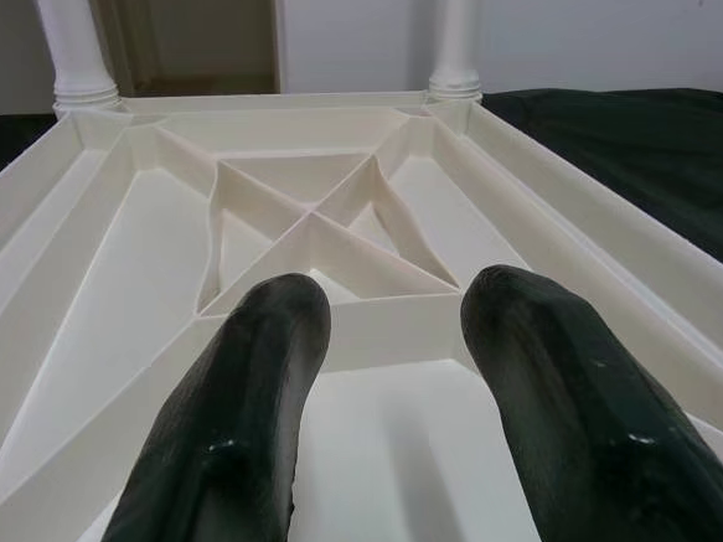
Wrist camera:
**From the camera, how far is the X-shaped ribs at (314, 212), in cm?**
About 23.5 cm from the camera.

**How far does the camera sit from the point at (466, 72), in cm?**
About 42.6 cm.

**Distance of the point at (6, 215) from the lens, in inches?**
About 9.9 in from the camera.

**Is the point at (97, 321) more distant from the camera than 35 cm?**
no

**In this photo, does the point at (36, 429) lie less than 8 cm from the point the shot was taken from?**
no

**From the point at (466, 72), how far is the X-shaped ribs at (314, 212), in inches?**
About 10.3 in.

